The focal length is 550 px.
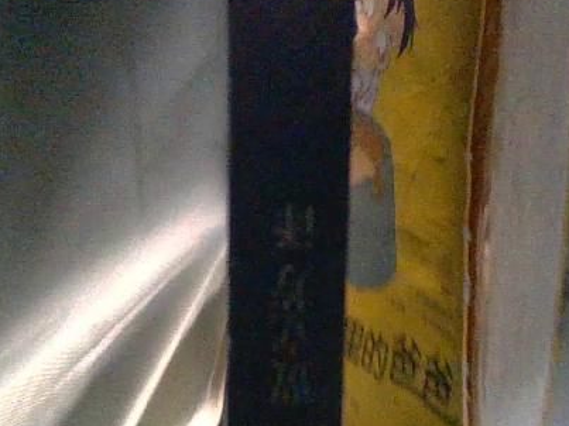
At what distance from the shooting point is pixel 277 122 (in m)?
0.047

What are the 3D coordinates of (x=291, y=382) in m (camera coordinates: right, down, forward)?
(0.001, 0.016, 0.049)

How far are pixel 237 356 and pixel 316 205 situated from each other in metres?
0.015

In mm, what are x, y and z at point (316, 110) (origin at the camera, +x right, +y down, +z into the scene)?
(3, -9, 47)

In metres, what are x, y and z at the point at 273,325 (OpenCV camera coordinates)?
(-0.001, 0.010, 0.049)

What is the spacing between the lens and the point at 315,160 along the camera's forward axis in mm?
48

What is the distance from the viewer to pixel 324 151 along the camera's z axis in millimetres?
48

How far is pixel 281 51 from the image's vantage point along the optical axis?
4.7cm

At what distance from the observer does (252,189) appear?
0.048 m

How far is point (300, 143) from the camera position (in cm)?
4.8

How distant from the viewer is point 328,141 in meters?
0.048

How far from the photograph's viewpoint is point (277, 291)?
4.9 centimetres

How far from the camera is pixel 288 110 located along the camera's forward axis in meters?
0.047
